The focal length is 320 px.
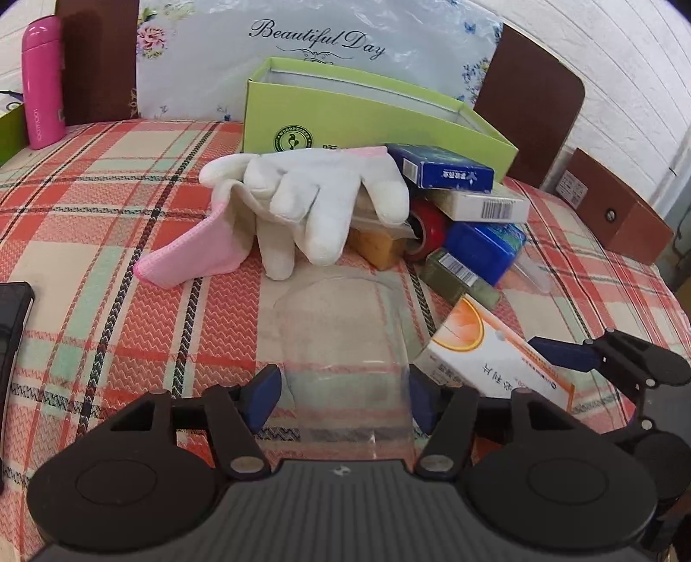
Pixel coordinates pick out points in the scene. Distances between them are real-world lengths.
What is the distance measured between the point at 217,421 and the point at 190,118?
0.439m

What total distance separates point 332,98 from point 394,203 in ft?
0.424

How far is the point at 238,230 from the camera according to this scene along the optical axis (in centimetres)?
18.0

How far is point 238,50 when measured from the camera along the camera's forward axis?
0.305 metres

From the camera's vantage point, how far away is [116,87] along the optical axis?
29.7 centimetres

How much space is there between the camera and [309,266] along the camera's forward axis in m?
0.222

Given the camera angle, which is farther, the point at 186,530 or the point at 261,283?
the point at 261,283

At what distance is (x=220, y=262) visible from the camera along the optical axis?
18.6 centimetres

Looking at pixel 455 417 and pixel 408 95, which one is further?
pixel 408 95

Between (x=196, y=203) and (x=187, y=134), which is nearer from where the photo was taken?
(x=196, y=203)

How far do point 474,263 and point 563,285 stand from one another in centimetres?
17.3

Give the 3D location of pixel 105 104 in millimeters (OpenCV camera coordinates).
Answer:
(-341, -273, 310)

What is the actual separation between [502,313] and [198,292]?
0.755 feet

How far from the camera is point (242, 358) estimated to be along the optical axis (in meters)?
0.166

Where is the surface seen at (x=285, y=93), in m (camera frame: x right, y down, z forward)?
(-0.047, -0.168, 0.231)

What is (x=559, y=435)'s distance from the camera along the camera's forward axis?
61mm

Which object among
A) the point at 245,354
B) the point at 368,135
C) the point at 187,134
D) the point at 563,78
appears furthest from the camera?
the point at 563,78

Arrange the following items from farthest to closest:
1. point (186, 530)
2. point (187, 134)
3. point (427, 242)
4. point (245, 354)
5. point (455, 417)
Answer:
point (187, 134)
point (427, 242)
point (245, 354)
point (455, 417)
point (186, 530)

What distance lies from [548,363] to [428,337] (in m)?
0.092

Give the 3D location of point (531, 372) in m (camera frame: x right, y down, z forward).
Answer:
(0.125, 0.052, 0.180)

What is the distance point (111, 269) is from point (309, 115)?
203mm

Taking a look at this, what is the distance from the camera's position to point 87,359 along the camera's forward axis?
0.445 ft

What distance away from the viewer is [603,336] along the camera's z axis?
7.07 inches
